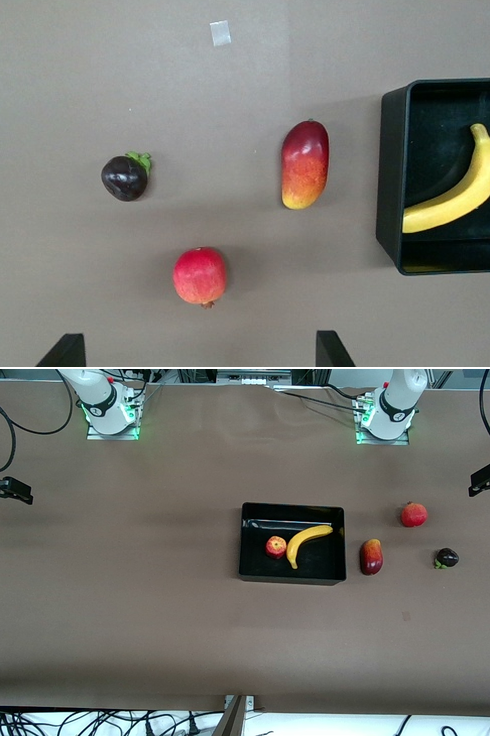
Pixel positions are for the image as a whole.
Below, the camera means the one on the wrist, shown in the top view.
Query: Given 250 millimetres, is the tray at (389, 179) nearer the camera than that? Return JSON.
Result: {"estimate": false}
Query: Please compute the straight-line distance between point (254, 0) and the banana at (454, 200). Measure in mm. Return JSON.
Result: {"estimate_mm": 387}
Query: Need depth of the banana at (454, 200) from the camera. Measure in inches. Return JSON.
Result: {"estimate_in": 21.8}
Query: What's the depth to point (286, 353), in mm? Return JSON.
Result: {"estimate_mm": 623}
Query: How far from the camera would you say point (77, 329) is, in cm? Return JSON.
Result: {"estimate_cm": 59.8}
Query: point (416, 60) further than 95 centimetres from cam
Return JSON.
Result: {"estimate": false}
